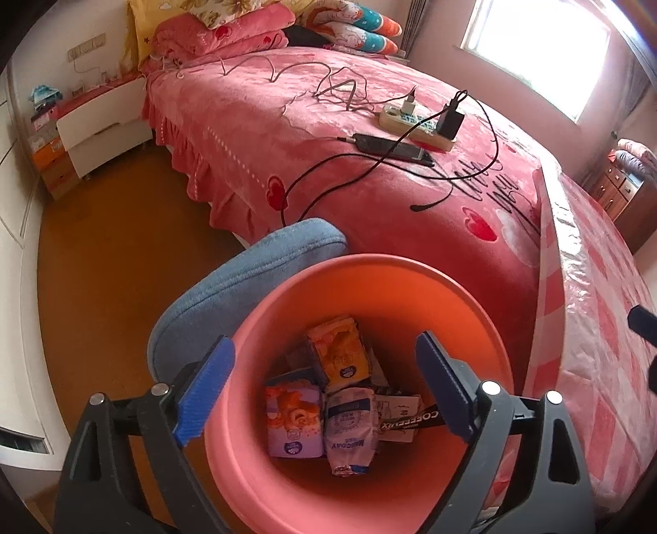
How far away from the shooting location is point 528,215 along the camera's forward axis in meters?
0.350

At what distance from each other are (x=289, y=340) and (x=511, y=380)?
20.3 cm

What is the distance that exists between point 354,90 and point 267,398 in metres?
0.728

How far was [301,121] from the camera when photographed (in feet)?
1.264

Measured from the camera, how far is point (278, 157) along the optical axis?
36.9 cm

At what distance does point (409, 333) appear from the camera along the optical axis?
9.64 inches

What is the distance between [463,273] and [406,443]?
0.661ft

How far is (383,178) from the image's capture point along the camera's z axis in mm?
311

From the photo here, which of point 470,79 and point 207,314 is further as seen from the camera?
point 470,79

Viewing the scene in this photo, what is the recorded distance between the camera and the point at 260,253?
0.213m

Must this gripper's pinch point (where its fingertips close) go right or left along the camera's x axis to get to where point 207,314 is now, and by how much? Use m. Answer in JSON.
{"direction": "left", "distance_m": 0.091}

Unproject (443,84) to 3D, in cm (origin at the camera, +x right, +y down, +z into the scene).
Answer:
(79.7, -123.4, 121.5)

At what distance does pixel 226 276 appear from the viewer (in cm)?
19.4

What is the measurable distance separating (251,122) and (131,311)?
2.187 feet

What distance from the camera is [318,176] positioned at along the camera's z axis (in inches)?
13.14

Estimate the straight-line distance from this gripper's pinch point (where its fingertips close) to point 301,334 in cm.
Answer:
11.8

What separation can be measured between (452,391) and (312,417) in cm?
17.3

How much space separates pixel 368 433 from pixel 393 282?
14.1 centimetres

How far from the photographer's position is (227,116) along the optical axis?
443 millimetres

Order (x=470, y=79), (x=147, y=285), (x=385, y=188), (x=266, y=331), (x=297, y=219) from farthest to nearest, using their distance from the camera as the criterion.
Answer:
1. (x=470, y=79)
2. (x=147, y=285)
3. (x=297, y=219)
4. (x=385, y=188)
5. (x=266, y=331)

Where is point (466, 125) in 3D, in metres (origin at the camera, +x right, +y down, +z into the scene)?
(0.441, -0.441, 0.598)

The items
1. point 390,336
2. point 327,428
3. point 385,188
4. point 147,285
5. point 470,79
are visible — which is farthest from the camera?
point 470,79

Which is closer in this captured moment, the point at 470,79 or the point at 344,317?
the point at 344,317

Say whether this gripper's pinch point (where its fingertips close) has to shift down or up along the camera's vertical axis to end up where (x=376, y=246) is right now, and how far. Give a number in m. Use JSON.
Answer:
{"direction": "up", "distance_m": 0.061}

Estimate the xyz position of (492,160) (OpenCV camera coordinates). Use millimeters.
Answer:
(405, -259, 468)

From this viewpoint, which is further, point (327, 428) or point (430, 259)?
point (430, 259)

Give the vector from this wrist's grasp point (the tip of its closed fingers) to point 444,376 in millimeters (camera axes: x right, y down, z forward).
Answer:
(45, 6, -50)
